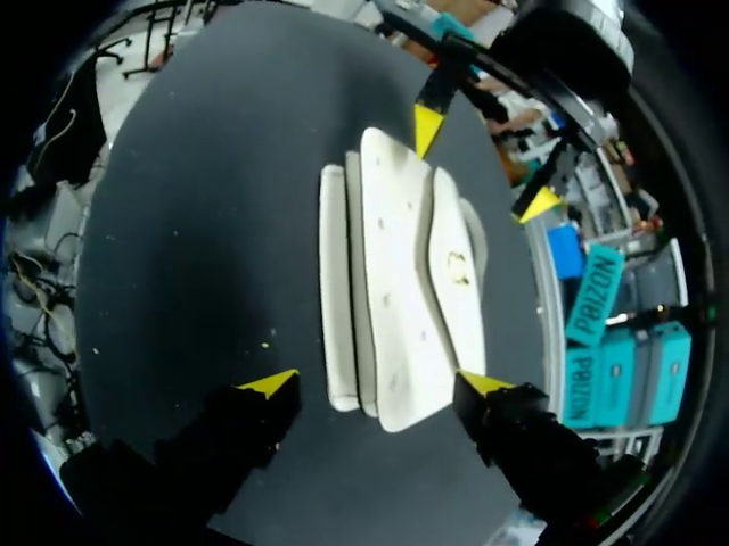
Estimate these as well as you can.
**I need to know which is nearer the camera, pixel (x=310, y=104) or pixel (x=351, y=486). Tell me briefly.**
Between pixel (x=310, y=104) and pixel (x=351, y=486), the one more in the foreground is pixel (x=351, y=486).

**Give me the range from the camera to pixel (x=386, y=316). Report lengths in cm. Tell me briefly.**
Pixel (x=386, y=316) has a depth from the camera of 13.2cm.

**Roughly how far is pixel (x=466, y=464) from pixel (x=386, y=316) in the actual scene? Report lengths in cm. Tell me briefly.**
The estimated distance from pixel (x=386, y=316) to pixel (x=466, y=464) is 26.3cm.

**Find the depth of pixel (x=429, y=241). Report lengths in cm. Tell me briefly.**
Along the camera's viewing axis, pixel (x=429, y=241) is 16.2cm out.

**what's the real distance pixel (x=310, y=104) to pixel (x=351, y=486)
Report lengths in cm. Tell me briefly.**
As the crow flies, pixel (x=310, y=104) to pixel (x=351, y=486) is 35.8cm.

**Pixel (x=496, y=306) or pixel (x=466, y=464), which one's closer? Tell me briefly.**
Depth-wise, of pixel (x=466, y=464) and pixel (x=496, y=306), the nearer is pixel (x=466, y=464).

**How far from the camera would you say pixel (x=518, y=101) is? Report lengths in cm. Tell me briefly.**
The depth of pixel (x=518, y=101) is 118.3cm.

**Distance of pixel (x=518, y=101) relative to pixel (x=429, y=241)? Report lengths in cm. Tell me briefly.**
Pixel (x=429, y=241) and pixel (x=518, y=101) are 196.1cm apart.

